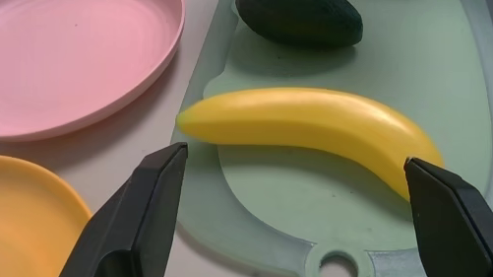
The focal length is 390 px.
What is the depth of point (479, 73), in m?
0.251
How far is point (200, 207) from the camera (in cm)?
20.8
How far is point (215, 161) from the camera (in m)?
0.222
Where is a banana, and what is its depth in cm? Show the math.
Position in the image: (318, 125)
Edge pixels: (209, 97), (443, 165)
Apparent span = sqrt((443 - 209)^2 + (165 - 97)^2) = 244 px
True span: about 12.4 cm
Depth = focal length * true span / apparent span = 390 * 12.4 / 244 = 19.8 cm
